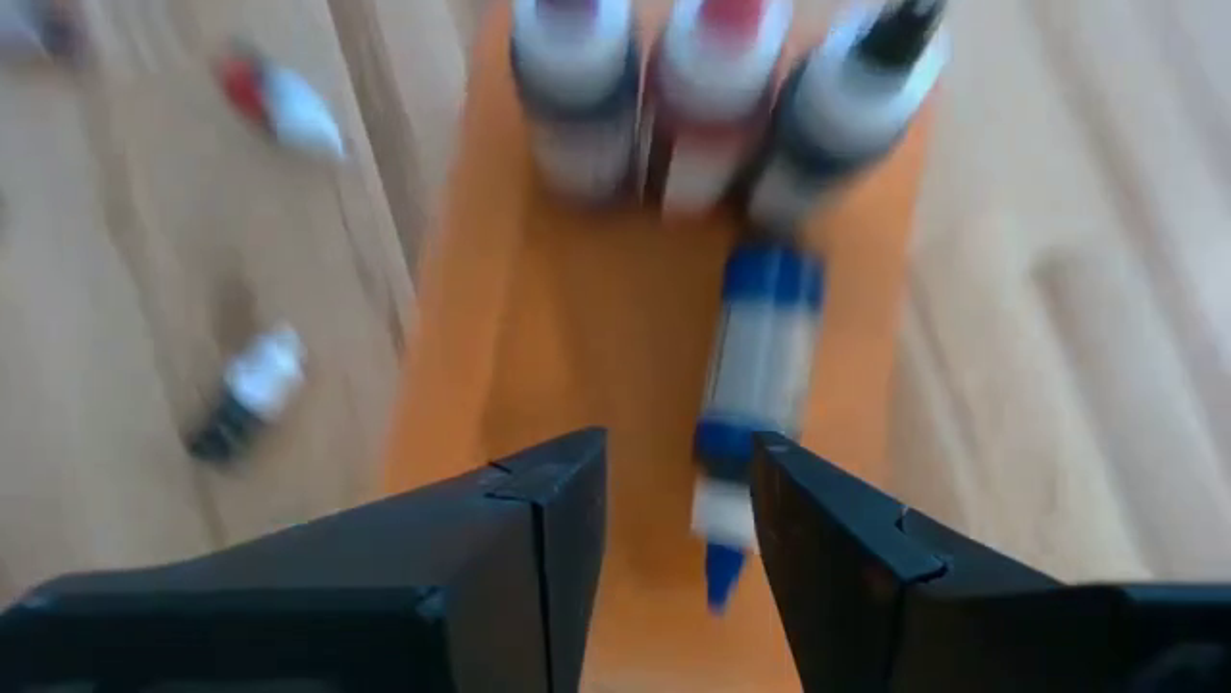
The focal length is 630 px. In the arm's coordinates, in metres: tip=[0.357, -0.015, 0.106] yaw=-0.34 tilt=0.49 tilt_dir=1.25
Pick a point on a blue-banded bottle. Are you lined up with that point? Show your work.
Blue-banded bottle: at (751, 414)
Where the gripper would land: (661, 441)
Error right in the image ≈ 0.026 m
Error up in the image ≈ 0.008 m
Image right, in the arm's axes = (cos(yaw), sin(yaw)) = (cos(-0.34), sin(-0.34)) = (0.943, -0.333)
Image up, in the arm's axes = (-sin(yaw), cos(yaw)) = (0.333, 0.943)
Move = error right × image right + error up × image up = 0.026 × (0.943, -0.333) + 0.008 × (0.333, 0.943) = (0.027, -0.001) m
New position = tip + move = (0.357, -0.015) + (0.027, -0.001) = (0.384, -0.016) m
Distance to move = √(0.027² + (-0.001)²) = 0.027 m
Lined up (within 0.02 m)? 0.027 ≥ 0.02, so no
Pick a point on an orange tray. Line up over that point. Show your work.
Orange tray: at (577, 347)
Where the gripper would land: (661, 441)
Error right in the image ≈ -0.030 m
Error up in the image ≈ 0.034 m
Image right, in the arm's axes = (cos(yaw), sin(yaw)) = (cos(-0.34), sin(-0.34)) = (0.943, -0.333)
Image up, in the arm's axes = (-sin(yaw), cos(yaw)) = (0.333, 0.943)
Move = error right × image right + error up × image up = -0.030 × (0.943, -0.333) + 0.034 × (0.333, 0.943) = (-0.017, 0.042) m
New position = tip + move = (0.357, -0.015) + (-0.017, 0.042) = (0.340, 0.027) m
Distance to move = √((-0.017)² + 0.042²) = 0.045 m
Lined up before the move (within 0.02 m)? 0.045 ≥ 0.02, so no
